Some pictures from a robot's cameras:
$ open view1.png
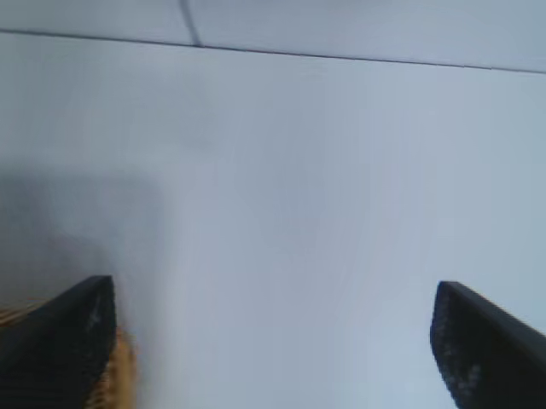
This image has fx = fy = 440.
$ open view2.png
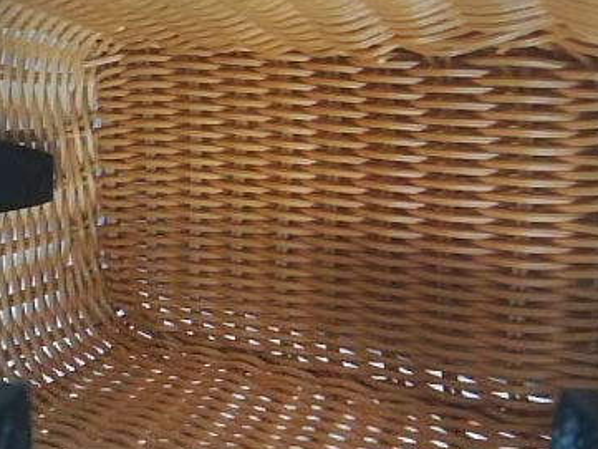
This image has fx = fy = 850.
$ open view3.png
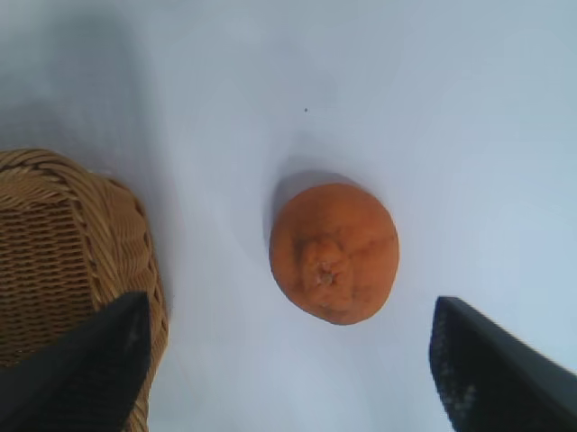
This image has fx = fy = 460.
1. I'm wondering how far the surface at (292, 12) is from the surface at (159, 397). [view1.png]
Straight line: 29.4 centimetres.
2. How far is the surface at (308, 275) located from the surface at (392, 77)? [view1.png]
About 17.7 centimetres apart.
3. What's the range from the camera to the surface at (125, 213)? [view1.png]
That's 33.7 centimetres.
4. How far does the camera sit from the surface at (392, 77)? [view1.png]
Approximately 36.4 centimetres.
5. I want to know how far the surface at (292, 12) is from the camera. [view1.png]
I'd say 30.7 centimetres.
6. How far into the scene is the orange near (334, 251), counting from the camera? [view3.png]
Its depth is about 25.6 centimetres.
